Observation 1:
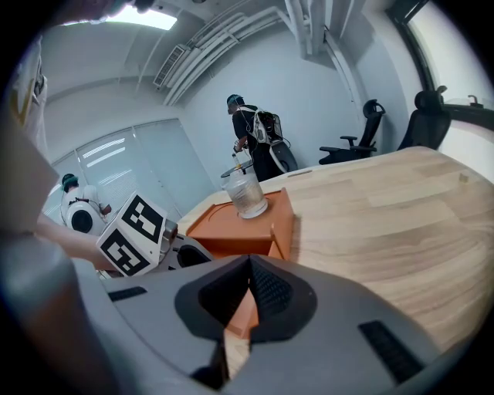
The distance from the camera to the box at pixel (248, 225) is 22.0cm.
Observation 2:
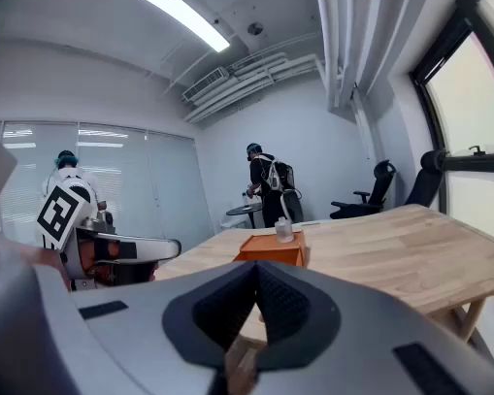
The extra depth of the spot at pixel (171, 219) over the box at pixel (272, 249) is 189.6cm.
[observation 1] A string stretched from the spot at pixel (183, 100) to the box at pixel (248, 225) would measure 348.3cm.
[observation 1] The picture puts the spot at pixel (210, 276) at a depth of 6.5cm.
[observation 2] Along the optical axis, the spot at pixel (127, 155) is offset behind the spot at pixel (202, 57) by 29.3cm.
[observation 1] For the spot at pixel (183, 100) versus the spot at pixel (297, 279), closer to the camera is the spot at pixel (297, 279).
